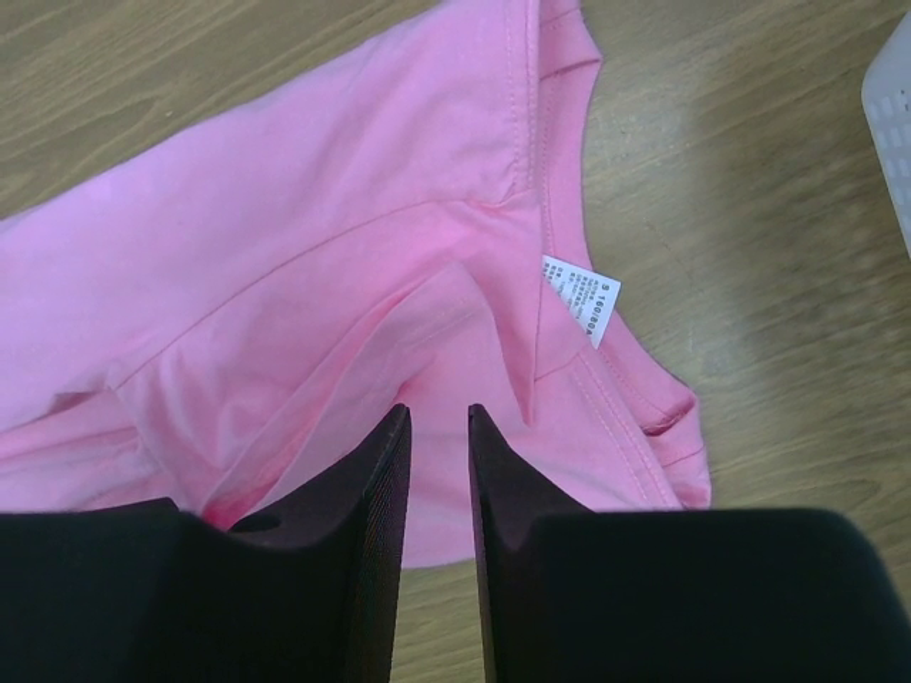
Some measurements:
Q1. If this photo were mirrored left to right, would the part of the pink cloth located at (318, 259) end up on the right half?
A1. yes

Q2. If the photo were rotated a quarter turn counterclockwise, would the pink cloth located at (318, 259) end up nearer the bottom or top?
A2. bottom

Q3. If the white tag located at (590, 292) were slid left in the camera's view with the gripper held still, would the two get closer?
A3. yes

